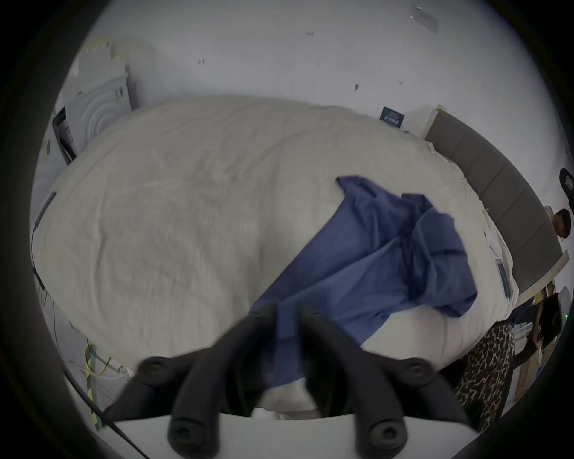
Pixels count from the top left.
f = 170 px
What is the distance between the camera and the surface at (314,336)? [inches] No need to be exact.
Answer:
3
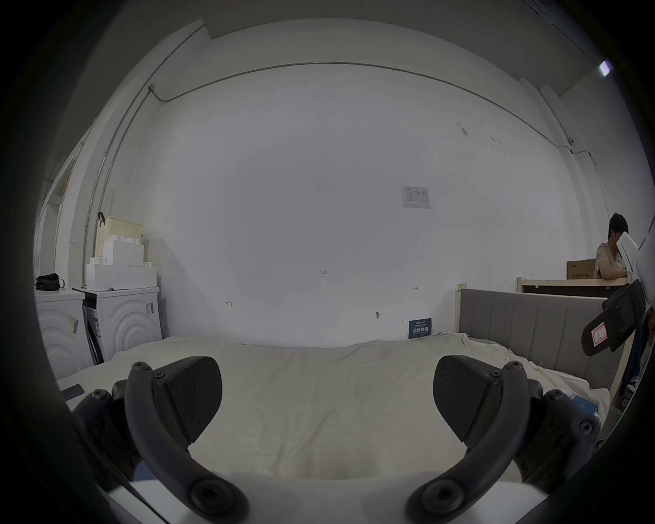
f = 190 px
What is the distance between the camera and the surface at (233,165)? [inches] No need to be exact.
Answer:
49
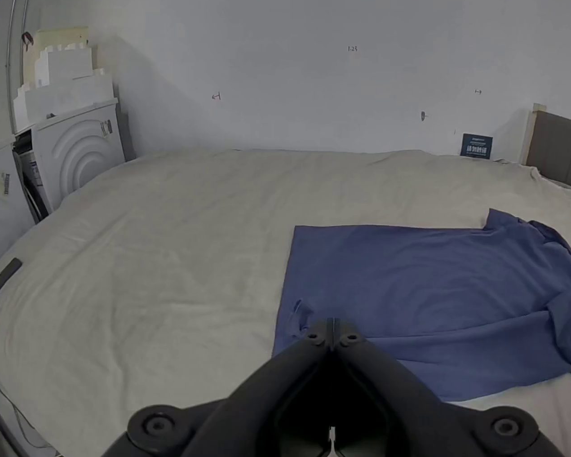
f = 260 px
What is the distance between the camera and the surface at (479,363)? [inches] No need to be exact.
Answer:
9
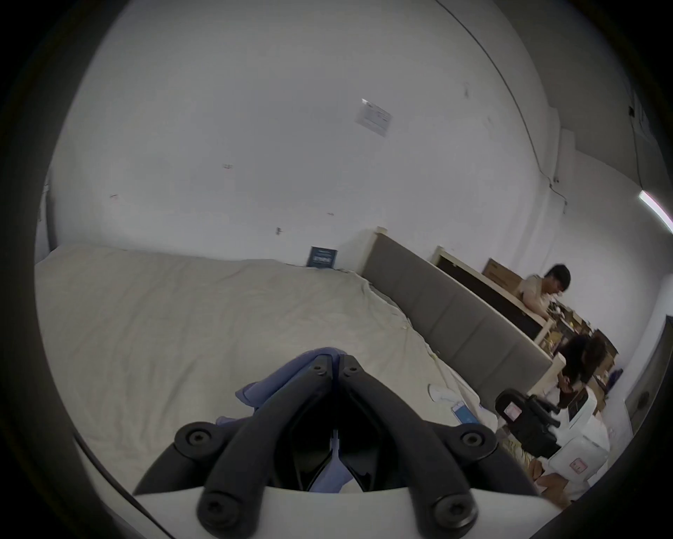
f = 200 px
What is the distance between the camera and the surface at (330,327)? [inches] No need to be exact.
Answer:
29
